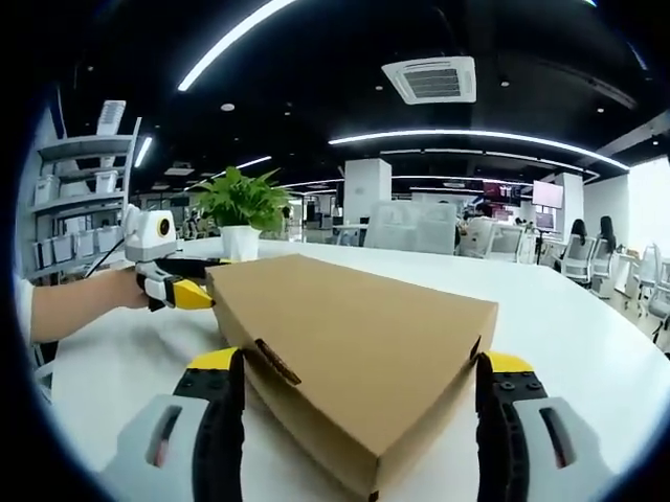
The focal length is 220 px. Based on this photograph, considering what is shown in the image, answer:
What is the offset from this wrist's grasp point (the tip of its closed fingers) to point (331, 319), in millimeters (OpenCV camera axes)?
(-25, -14, 6)

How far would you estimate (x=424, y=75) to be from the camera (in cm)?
165.0

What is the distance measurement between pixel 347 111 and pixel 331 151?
177.4cm

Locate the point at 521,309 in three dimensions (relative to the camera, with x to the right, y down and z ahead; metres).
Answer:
(0.333, 0.108, 0.330)

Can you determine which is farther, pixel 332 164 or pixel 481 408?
pixel 332 164

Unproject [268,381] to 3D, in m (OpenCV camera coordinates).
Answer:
(-0.046, 0.069, 0.100)

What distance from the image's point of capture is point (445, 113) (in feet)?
8.761

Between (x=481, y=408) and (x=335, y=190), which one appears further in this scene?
(x=335, y=190)

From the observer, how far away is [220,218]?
643 mm

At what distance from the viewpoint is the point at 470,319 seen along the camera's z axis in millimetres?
122

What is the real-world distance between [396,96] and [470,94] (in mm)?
1046

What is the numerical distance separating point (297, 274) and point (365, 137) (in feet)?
13.705

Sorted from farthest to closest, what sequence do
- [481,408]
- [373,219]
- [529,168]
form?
[529,168], [373,219], [481,408]

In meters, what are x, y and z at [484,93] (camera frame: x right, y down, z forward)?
(1.714, -2.099, 1.901)

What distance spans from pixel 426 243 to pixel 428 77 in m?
1.993

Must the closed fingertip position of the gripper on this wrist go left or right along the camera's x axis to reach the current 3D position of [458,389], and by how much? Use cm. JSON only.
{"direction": "right", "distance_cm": 4.1}

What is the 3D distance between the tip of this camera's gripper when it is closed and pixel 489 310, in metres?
0.087

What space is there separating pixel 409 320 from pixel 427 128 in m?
4.066

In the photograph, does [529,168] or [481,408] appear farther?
[529,168]

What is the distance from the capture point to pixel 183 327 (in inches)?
9.84

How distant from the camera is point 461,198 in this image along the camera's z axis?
17.196 ft

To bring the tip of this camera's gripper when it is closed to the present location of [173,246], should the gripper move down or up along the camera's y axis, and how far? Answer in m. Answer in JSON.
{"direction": "up", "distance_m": 0.067}

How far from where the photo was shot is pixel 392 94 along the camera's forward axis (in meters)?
2.377

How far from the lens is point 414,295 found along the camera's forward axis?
162 mm

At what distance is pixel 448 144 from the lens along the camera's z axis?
158.78 inches

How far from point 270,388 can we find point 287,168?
5.880m

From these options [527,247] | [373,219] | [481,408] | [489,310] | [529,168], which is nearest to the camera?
[481,408]
